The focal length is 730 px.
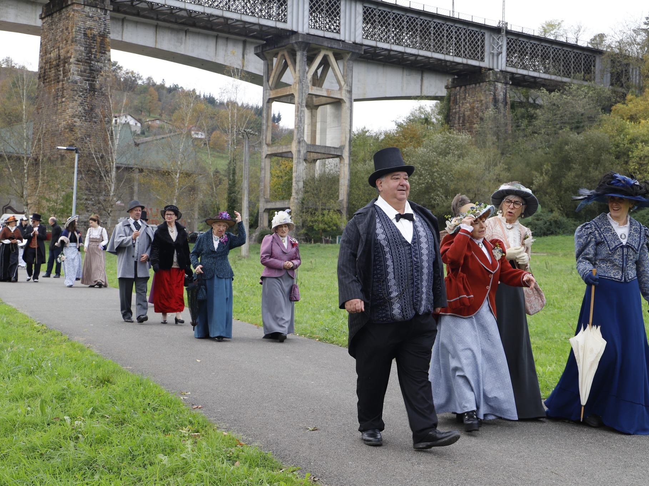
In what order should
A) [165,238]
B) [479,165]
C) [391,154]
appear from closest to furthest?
[391,154], [165,238], [479,165]

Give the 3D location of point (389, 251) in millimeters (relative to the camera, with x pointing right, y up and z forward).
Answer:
(482, -61, 5421)

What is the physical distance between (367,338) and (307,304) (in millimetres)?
10117

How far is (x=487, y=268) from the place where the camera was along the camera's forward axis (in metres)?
6.20

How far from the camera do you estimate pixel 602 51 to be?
54895 mm

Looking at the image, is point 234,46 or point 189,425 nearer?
point 189,425

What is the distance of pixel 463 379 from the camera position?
5.90m

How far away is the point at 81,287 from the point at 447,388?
16102 mm

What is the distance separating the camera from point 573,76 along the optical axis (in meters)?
53.5

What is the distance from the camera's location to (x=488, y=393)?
5.98 m

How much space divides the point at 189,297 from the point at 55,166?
107 feet

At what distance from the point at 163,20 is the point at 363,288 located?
36576 mm

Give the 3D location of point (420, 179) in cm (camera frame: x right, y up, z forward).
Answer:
(592, 389, 4509)

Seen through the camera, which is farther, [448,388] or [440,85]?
[440,85]

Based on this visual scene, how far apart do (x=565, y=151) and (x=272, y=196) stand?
24424mm

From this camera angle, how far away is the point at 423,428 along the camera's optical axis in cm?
523

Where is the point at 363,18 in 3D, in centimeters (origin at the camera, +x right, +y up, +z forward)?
(234, 1362, 4426)

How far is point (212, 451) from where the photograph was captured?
5029 millimetres

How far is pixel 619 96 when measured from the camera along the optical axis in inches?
2117

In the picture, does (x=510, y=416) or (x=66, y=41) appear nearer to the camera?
(x=510, y=416)

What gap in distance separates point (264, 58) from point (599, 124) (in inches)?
881

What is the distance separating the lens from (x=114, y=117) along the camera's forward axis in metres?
51.5

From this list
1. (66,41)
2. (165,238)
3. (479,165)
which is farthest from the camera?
(479,165)
